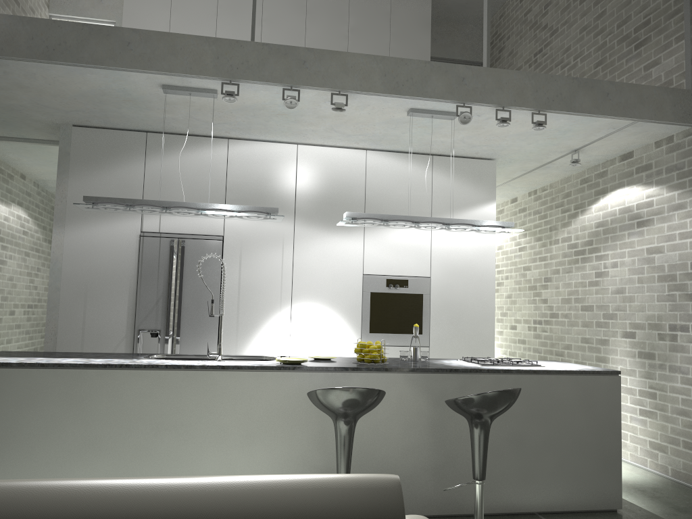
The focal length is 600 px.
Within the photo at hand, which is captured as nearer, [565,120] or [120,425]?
[120,425]

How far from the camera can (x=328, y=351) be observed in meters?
5.82

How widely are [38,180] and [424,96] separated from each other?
403 centimetres

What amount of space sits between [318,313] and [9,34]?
3386mm

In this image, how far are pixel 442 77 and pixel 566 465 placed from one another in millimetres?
2990

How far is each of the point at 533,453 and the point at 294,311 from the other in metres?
2.59

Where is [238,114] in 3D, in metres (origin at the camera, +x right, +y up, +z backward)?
(-0.92, 1.24, -5.14)

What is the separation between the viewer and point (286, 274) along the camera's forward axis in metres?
5.81

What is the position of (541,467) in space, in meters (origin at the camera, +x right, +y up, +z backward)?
(1.35, -1.43, -4.12)

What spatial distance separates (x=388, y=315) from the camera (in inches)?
235

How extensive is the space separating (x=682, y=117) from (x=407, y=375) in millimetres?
3277

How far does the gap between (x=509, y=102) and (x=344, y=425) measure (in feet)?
9.42

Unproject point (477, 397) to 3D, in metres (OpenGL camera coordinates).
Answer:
(0.74, -0.78, -3.39)

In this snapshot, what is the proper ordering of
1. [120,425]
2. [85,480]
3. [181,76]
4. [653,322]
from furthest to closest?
1. [653,322]
2. [181,76]
3. [120,425]
4. [85,480]

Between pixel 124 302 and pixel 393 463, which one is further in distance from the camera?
pixel 124 302

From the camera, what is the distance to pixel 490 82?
4732 mm

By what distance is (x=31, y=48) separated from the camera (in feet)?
13.5

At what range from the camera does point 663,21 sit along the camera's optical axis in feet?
18.0

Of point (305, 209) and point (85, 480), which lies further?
point (305, 209)

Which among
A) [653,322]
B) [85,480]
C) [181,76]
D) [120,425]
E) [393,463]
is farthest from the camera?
[653,322]

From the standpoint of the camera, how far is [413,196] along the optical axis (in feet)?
20.1

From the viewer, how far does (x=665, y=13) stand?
5.46m

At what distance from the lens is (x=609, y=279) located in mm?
6100
